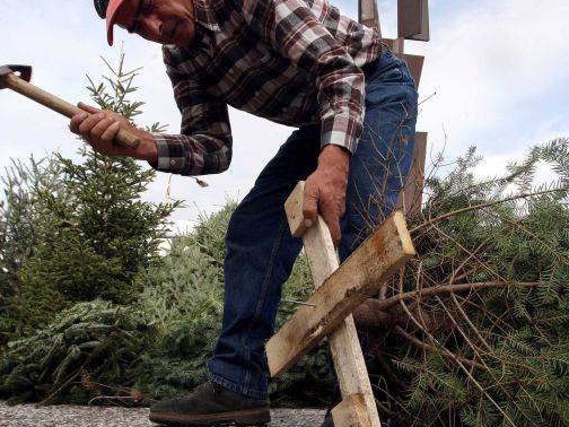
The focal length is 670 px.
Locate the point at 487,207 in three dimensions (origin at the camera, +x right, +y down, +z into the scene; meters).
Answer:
(0.80, -0.02, 2.63)

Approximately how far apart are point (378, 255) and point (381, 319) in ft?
2.10

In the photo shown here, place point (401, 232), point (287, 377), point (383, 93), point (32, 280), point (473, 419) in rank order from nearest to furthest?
point (401, 232) < point (473, 419) < point (383, 93) < point (287, 377) < point (32, 280)

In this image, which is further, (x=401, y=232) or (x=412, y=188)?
(x=412, y=188)

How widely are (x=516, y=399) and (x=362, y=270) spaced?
2.38 feet

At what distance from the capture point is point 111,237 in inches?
285

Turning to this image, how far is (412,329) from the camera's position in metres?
2.59

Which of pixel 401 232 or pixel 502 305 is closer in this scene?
pixel 401 232

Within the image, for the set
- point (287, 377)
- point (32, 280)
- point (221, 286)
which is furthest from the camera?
point (32, 280)

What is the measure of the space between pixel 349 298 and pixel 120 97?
6277 mm

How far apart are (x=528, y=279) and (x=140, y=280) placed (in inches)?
187

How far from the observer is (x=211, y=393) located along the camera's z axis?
10.0 ft

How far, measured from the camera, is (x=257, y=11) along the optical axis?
2.68 metres

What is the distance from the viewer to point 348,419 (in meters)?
2.15

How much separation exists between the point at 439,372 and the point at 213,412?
1.13m

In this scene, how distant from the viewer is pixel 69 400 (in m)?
4.72

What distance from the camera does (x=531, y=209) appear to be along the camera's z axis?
2.58m

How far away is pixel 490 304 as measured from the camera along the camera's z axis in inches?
97.9

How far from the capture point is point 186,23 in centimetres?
277

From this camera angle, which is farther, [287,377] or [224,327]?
[287,377]

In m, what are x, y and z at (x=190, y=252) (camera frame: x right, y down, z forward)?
(-0.95, 0.39, 6.87)

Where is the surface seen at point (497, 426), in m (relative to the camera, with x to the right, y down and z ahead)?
(0.71, 0.71, 2.25)

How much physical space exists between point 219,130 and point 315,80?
903 mm
